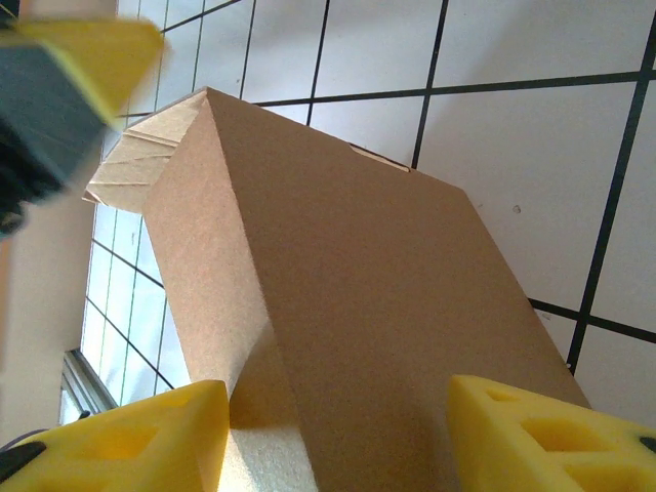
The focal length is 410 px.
Question: I'm teleoperating. How do I nudge the gripper in its own frame to get to the cardboard at 338,281? [cm]
Answer: 0.1 to the right, 1.9 up, 2.1 forward

